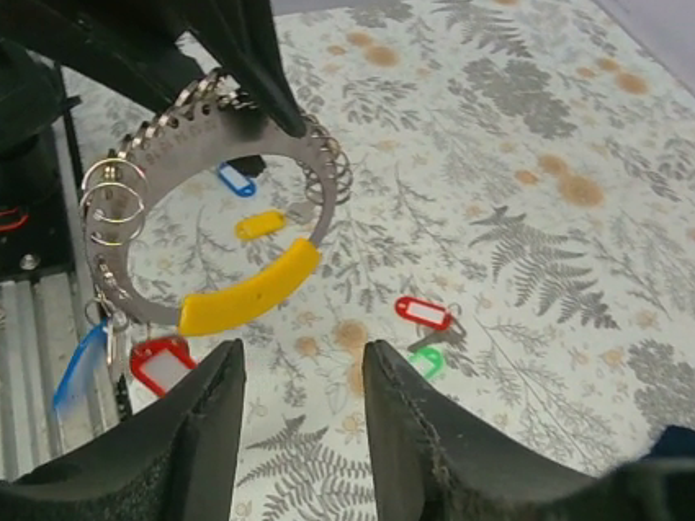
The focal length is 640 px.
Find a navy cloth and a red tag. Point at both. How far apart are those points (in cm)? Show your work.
Navy cloth: pixel (679, 443), depth ≈ 46.5 cm
Red tag: pixel (412, 309), depth ≈ 53.7 cm
Difference in the image plane ≈ 20.7 cm
Depth difference = 53.7 - 46.5 = 7.2 cm
Straight-line distance = √(difference in the image plane² + depth difference²) = √(20.7² + 7.2²) = 21.9 cm
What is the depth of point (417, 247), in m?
0.581
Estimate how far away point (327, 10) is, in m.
0.807
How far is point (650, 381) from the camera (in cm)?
51.5
